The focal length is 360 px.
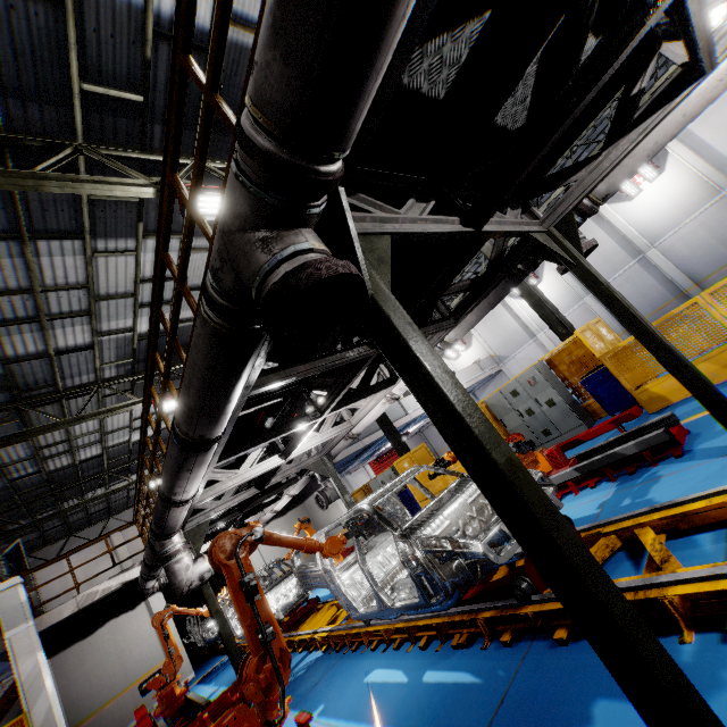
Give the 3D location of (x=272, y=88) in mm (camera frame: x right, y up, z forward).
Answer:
(-356, 1074, 1417)

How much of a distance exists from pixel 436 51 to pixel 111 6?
5394mm

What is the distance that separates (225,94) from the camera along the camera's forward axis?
22.1 feet

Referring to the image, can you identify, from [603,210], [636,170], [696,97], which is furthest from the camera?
[603,210]

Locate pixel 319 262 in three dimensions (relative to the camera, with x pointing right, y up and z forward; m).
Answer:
(-0.21, 0.48, 1.72)

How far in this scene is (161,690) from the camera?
9.09 m

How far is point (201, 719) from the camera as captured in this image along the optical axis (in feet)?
9.78

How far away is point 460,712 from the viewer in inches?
124

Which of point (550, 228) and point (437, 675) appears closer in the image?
point (437, 675)

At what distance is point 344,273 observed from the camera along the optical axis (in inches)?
69.2

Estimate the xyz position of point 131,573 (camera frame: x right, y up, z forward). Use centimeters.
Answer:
(-748, -675, 1170)

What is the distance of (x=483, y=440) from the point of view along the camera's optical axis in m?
1.80

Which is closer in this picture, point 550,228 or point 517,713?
point 517,713

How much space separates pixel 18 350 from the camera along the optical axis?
28.7 feet

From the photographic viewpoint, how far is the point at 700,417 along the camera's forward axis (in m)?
5.75

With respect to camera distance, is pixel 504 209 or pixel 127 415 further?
pixel 127 415

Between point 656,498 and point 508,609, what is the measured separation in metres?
2.32

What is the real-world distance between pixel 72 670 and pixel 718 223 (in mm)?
33962

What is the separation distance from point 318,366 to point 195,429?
4.94 ft

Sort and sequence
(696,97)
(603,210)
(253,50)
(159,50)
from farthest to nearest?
(603,210)
(159,50)
(696,97)
(253,50)

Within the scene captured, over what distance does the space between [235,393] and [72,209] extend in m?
6.58

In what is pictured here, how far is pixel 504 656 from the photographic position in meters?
3.46

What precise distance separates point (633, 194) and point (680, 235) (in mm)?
3396
